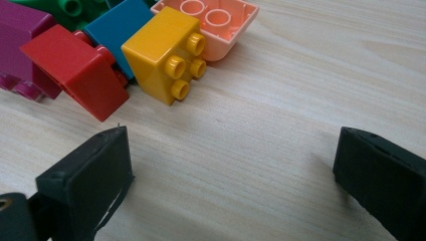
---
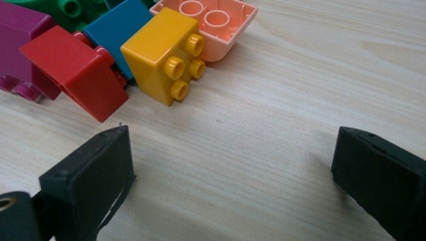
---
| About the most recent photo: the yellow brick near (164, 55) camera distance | 8.8 centimeters |
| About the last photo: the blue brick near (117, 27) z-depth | 10.2 centimeters |
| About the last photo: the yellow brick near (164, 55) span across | 4.0 centimeters |
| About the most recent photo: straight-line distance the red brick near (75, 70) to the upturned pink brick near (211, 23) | 6.9 centimeters |
